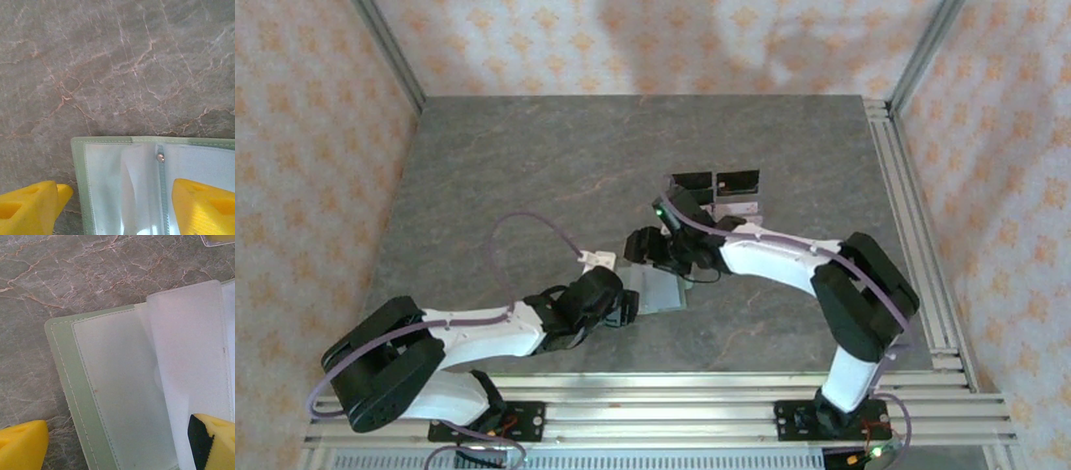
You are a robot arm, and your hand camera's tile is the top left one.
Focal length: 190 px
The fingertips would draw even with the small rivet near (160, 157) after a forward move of 45 millimeters.
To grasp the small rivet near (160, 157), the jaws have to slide right.
